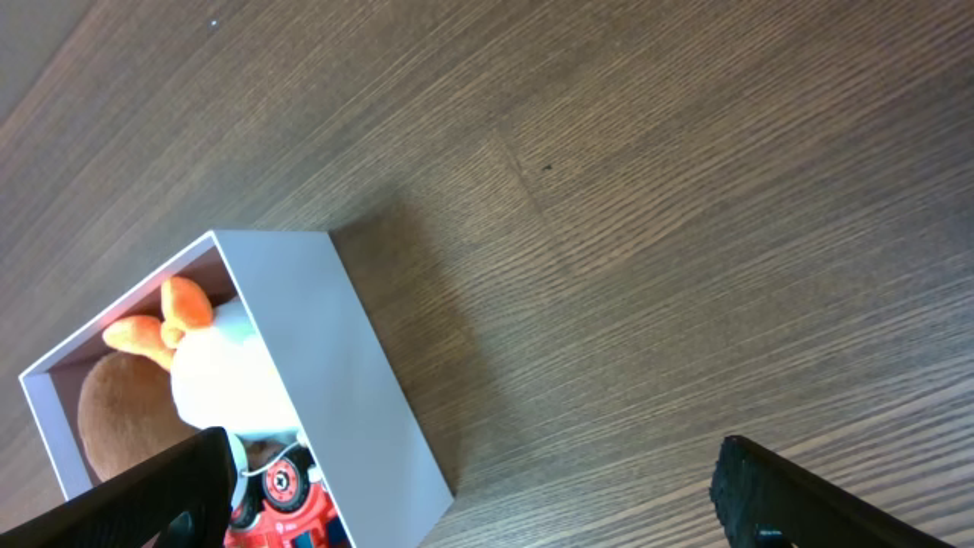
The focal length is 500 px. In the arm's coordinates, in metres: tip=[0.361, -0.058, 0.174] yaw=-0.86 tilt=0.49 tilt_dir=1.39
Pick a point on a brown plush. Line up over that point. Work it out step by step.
Brown plush: at (130, 425)
Going straight down, the gripper lands at: (592, 319)
Error right in the picture ≈ -0.258 m
Error up in the picture ≈ -0.067 m
Picture right, in the arm's axes = (cos(yaw), sin(yaw)) = (cos(-0.86), sin(-0.86)) = (0.652, -0.758)
Picture up, in the arm's axes = (-sin(yaw), cos(yaw)) = (0.758, 0.652)
Move = error right * picture right + error up * picture up = -0.258 * (0.652, -0.758) + (-0.067) * (0.758, 0.652) = (-0.219, 0.152) m
New position = tip + move = (0.361, -0.058) + (-0.219, 0.152) = (0.142, 0.094) m
Distance to move = sqrt((-0.219)^2 + 0.152^2) = 0.267 m
Lined up before the move (within 0.02 m)? 0.267 >= 0.02, so no
